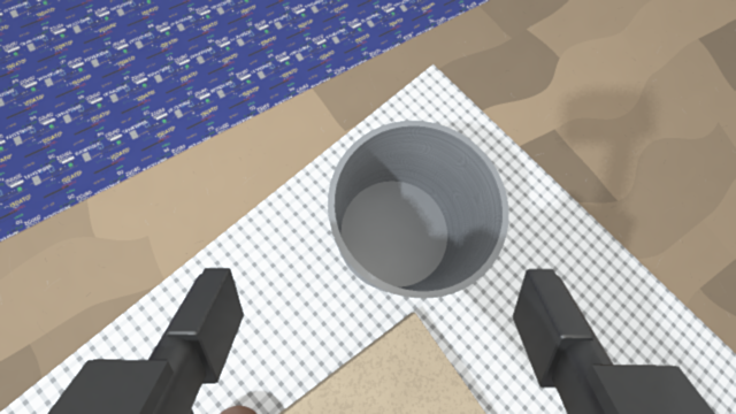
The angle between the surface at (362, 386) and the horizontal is 0 deg.
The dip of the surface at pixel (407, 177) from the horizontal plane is 85 deg.
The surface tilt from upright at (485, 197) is 3 deg.
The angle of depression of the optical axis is 74 deg.
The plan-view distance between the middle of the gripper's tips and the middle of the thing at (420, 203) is 6 cm.
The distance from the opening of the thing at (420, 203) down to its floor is 9 cm.
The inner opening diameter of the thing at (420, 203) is 10 cm.
